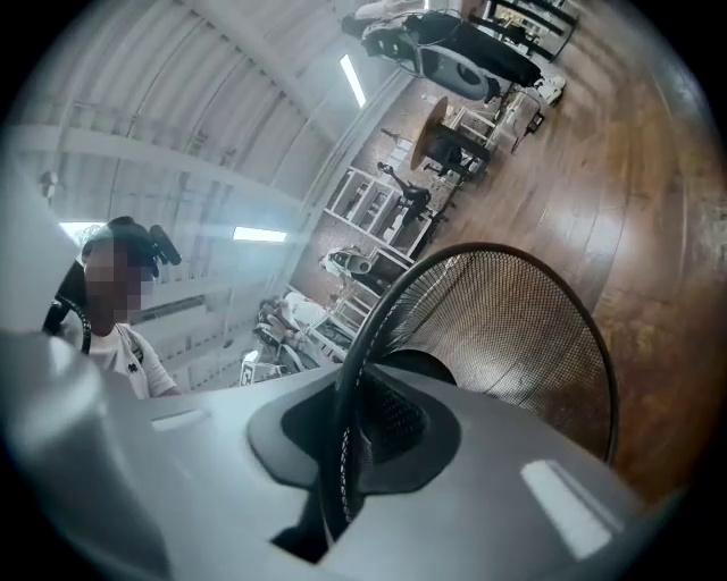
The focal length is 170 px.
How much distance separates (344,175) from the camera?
331.9cm

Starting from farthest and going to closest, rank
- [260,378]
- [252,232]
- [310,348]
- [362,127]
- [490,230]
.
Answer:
[362,127] → [252,232] → [310,348] → [490,230] → [260,378]

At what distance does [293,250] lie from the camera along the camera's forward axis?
12.571ft

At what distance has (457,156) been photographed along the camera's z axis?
199.9 centimetres

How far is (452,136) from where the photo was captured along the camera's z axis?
1.397 metres

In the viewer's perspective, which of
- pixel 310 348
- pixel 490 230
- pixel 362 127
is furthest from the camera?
pixel 362 127

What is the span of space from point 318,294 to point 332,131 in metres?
3.570

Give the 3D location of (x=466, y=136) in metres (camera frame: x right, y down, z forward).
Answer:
(1.125, -1.641, 1.377)

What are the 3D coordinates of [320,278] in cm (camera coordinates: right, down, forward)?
(-98.7, -13.5, 379.0)

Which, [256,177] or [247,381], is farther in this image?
[256,177]

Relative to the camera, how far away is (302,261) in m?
3.868

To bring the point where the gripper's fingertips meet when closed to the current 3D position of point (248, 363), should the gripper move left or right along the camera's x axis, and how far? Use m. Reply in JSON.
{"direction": "left", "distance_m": 0.252}

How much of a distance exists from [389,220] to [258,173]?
7.874ft

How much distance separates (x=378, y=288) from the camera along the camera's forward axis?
10.076 feet

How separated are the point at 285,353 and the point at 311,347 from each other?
0.308 meters

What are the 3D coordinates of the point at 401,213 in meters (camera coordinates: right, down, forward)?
(0.647, -1.244, 2.855)

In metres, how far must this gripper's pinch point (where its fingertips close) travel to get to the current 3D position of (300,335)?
2.085

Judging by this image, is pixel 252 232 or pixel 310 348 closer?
pixel 310 348

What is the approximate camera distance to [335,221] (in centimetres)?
353.1

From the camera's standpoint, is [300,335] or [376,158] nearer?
[300,335]

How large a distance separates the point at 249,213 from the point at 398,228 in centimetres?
261.9

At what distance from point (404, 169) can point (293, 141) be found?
7.191 ft

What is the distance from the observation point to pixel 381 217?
296.4 centimetres

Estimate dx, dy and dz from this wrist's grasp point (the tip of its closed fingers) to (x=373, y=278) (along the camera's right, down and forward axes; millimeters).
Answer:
(160, -162, 2997)

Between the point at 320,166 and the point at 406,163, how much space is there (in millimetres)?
1790

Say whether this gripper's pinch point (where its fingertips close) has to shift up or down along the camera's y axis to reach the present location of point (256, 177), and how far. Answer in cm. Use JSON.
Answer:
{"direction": "up", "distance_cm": 180.7}

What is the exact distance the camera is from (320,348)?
6.583 feet
